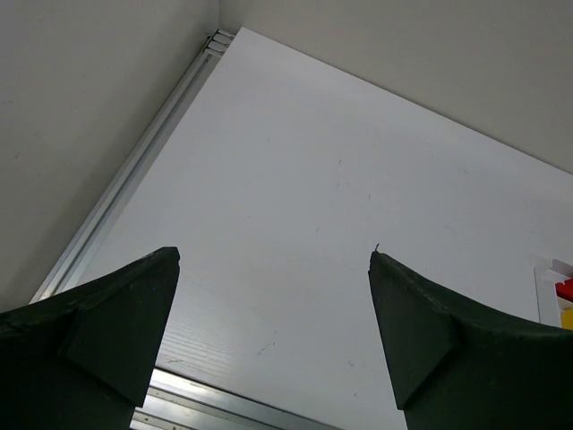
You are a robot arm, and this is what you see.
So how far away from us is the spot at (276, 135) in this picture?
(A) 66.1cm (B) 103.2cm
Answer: (A) 66.1cm
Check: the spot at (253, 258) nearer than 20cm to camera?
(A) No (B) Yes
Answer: (A) No
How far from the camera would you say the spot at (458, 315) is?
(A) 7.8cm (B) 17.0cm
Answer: (A) 7.8cm
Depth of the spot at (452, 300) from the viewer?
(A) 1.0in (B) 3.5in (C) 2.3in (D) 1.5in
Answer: (B) 3.5in
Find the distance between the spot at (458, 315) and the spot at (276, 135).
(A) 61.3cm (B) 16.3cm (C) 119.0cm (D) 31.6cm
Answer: (A) 61.3cm
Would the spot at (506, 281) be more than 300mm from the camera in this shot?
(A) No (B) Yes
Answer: (B) Yes
